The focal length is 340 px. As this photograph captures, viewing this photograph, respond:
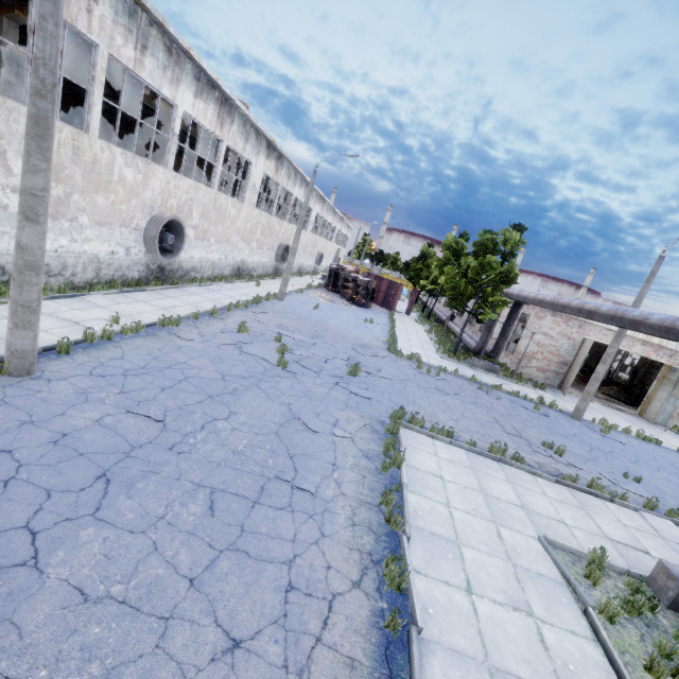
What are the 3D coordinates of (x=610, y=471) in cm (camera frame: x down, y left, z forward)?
(469, -962, 1205)

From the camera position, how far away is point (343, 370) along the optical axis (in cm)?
1345

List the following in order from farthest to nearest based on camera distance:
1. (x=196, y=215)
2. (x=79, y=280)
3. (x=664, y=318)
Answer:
(x=196, y=215) > (x=79, y=280) > (x=664, y=318)

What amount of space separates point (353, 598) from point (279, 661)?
126cm

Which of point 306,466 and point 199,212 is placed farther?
point 199,212

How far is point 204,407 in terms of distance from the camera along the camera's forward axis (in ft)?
26.0

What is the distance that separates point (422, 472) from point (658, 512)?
7936mm

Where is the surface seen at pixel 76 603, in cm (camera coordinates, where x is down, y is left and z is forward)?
(282, 281, 363)

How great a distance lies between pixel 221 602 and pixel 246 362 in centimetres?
775

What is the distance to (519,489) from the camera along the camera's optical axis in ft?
29.0

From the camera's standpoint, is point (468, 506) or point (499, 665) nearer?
point (499, 665)

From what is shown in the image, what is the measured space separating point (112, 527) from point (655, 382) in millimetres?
30609

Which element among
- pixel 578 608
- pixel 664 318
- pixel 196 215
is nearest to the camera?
pixel 578 608

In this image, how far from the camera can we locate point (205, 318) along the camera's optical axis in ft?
46.9

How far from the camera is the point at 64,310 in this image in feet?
35.1

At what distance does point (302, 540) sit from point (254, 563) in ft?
2.82

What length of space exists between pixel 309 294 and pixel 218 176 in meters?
12.9

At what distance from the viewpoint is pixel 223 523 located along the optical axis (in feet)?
16.8

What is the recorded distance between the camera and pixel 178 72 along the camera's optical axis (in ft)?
46.0

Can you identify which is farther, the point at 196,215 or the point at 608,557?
the point at 196,215

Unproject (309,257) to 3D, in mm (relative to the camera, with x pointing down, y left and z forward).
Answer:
(-11133, 4094, 45969)

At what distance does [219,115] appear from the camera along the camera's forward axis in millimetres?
17453

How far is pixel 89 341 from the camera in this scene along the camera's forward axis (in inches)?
362
